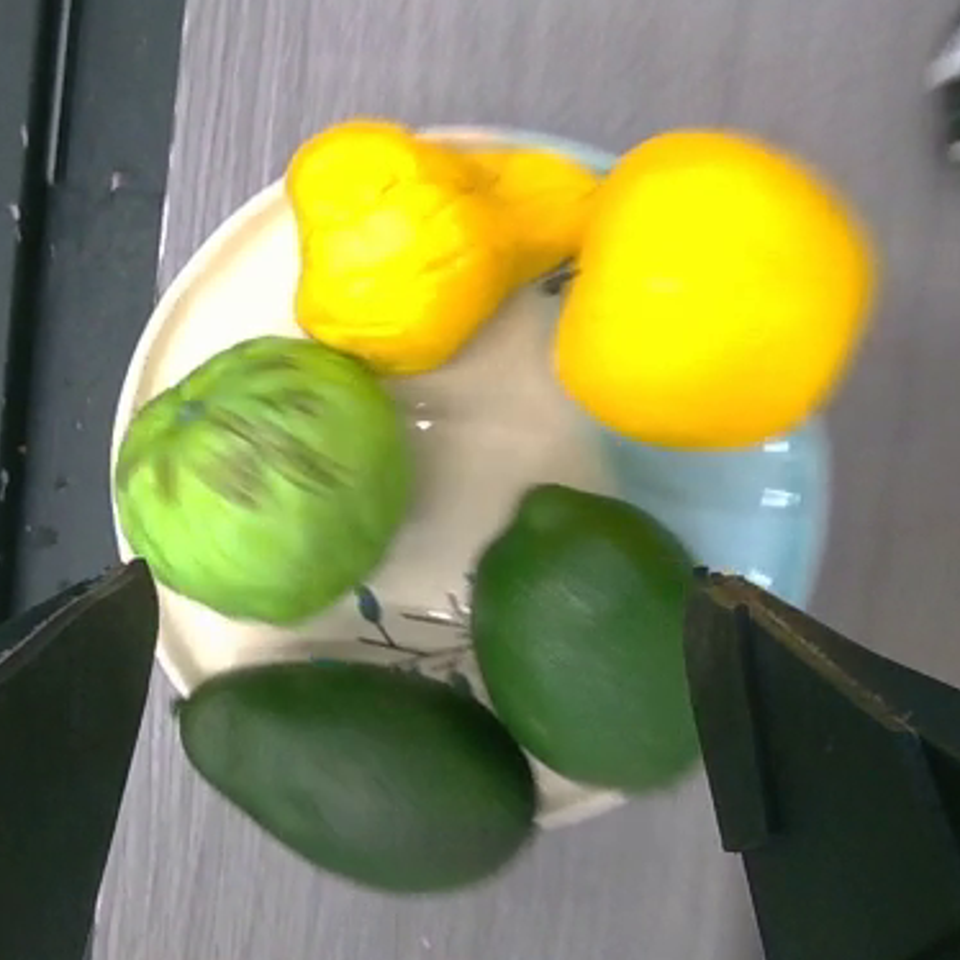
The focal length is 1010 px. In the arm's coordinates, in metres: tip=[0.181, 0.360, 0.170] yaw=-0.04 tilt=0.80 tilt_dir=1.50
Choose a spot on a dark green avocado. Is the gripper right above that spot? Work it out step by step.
Dark green avocado: at (360, 771)
Where the gripper would land: (417, 502)
Gap right in the image ≈ -0.013 m
Gap up in the image ≈ -0.065 m
Image right, in the arm's axes = (cos(yaw), sin(yaw)) = (cos(-0.04), sin(-0.04)) = (0.999, -0.040)
Image up, in the arm's axes = (-sin(yaw), cos(yaw)) = (0.040, 0.999)
Move = gap right × image right + gap up × image up = -0.013 × (0.999, -0.040) + (-0.065) × (0.040, 0.999) = (-0.016, -0.064) m
Target = tip + move = (0.181, 0.360) + (-0.016, -0.064) = (0.165, 0.296) m
Distance to move = √((-0.016)² + (-0.064)²) = 0.066 m
Lined up (within 0.02 m)? 0.066 ≥ 0.02, so no
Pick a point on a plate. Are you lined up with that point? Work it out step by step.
Plate: at (745, 509)
Where the gripper would land: (417, 502)
Gap right in the image ≈ 0.099 m
Gap up in the image ≈ -0.002 m
Image right, in the arm's axes = (cos(yaw), sin(yaw)) = (cos(-0.04), sin(-0.04)) = (0.999, -0.040)
Image up, in the arm's axes = (-sin(yaw), cos(yaw)) = (0.040, 0.999)
Move = gap right × image right + gap up × image up = 0.099 × (0.999, -0.040) + (-0.002) × (0.040, 0.999) = (0.099, -0.006) m
Target = tip + move = (0.181, 0.360) + (0.099, -0.006) = (0.280, 0.354) m
Distance to move = √(0.099² + (-0.006)²) = 0.099 m
Lined up (within 0.02 m)? 0.099 ≥ 0.02, so no
